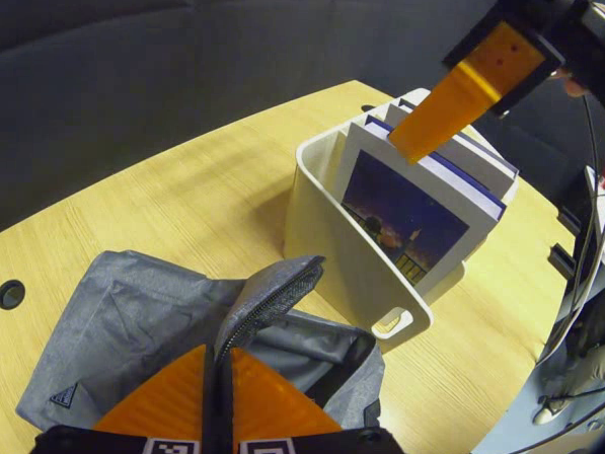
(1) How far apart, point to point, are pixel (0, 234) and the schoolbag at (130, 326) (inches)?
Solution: 13.5 inches
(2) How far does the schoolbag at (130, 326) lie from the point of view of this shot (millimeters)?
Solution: 320 millimeters
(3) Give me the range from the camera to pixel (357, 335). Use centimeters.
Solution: 34.2 centimeters
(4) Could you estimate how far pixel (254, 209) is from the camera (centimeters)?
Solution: 52.3 centimeters
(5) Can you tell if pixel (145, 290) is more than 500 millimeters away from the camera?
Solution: no
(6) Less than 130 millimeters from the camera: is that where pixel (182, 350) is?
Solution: no
